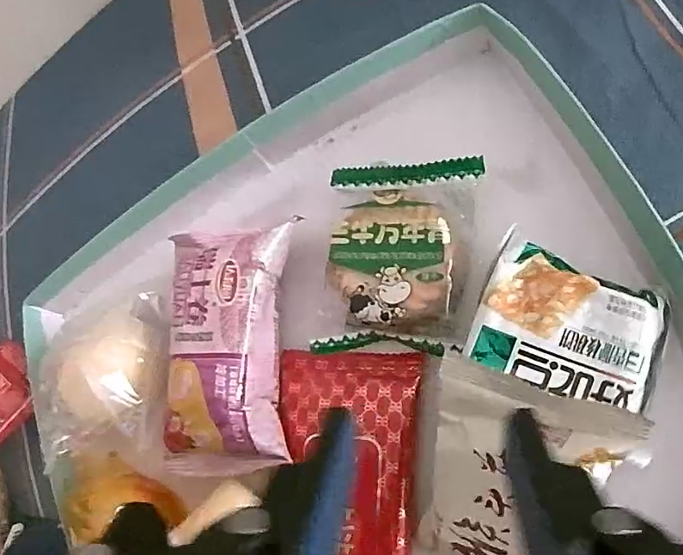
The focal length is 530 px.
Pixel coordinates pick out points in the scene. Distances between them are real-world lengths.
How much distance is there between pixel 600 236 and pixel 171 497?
0.206 metres

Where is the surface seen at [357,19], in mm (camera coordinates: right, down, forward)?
(5, -140, 262)

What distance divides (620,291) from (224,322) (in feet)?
0.462

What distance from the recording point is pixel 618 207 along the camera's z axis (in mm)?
173

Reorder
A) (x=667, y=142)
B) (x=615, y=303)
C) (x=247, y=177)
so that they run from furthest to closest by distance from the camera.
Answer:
(x=247, y=177) > (x=667, y=142) > (x=615, y=303)

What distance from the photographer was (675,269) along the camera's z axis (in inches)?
5.89

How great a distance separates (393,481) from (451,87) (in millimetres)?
171

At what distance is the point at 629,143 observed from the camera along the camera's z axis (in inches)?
7.43

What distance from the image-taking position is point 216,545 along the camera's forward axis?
0.074m

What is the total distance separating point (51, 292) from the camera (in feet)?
0.878

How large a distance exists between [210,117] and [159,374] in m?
0.146

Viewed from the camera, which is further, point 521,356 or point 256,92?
point 256,92

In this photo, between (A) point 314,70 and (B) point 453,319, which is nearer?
(B) point 453,319

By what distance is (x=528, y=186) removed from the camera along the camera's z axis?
0.201 m

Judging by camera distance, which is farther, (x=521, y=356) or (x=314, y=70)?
(x=314, y=70)

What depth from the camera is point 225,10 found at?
30.9 centimetres

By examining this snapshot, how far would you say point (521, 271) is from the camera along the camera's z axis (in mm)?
168

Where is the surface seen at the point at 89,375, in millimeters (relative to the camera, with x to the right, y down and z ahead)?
(-113, 42, 212)

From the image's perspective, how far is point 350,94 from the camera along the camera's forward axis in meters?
0.227

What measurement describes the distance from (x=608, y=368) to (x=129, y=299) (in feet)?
0.763

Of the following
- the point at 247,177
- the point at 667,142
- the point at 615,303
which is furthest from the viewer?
the point at 247,177

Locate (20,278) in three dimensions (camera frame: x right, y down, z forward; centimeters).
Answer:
(-23.0, 0.0, 32.4)

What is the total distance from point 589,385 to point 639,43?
16.2 cm
